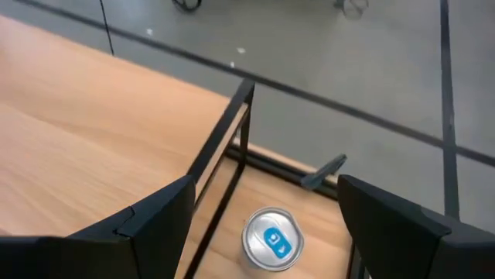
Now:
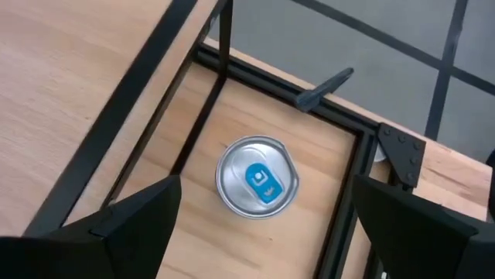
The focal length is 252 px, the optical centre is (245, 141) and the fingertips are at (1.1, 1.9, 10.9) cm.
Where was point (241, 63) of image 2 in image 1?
[256, 154]
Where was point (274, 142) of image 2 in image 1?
[284, 212]
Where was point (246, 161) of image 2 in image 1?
[263, 226]
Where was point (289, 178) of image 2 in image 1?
[296, 238]
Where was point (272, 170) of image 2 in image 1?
[283, 232]
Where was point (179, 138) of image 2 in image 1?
[207, 216]
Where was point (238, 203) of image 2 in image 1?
[260, 259]
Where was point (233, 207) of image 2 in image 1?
[257, 262]
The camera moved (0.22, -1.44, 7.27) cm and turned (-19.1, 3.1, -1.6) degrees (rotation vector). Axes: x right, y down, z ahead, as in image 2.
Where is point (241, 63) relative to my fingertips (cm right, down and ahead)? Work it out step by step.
Match in image 1: (256, 154)
Lens distortion: small
Without the rotation = (256, 154) rotated by (19.1, -3.1, 1.6) degrees = (243, 68)
Shift in y = 68 - 63 = 5 px, too small to triangulate
Depth by eye ≈ 30.4 cm
Right of the camera = (x - centre x) * depth / focal length = (241 - 245) * 30.4 / 252 = -0.5 cm
Down from the camera = (y - centre y) * depth / focal length = (63 - 141) * 30.4 / 252 = -9.4 cm
From the fingertips = (right, down, depth) - fingertips = (-0.5, -9.4, 30.4) - (1.1, 1.9, 10.9) = (-1.6, -11.3, 19.5) cm
Is that point where the fingertips would close? no
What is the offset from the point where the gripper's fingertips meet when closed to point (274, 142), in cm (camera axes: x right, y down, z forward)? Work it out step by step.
Match in image 1: (284, 212)
Lens distortion: small
Without the rotation = (284, 212) rotated by (19.1, -3.1, 1.6) degrees = (268, 127)
Shift in y = 127 - 142 = -15 px
Pixels from centre = 127 - 141 = -14 px
Depth = (focal length * move down - pixels from centre * move ahead) / shift = (252 * (-1.44) - (-14) * 7.27) / (-15) = (-362.88 - (-101.78)) / (-15) = -261.1 / (-15) = 17.4 cm
Right of the camera = (x - centre x) * depth / focal length = (274 - 245) * 17.4 / 252 = 2.0 cm
Down from the camera = (y - centre y) * depth / focal length = (142 - 141) * 17.4 / 252 = 0.1 cm
From the fingertips = (right, down, depth) - fingertips = (2.0, 0.1, 17.4) - (1.1, 1.9, 10.9) = (0.9, -1.8, 6.5) cm
Is that point where the fingertips would close? no
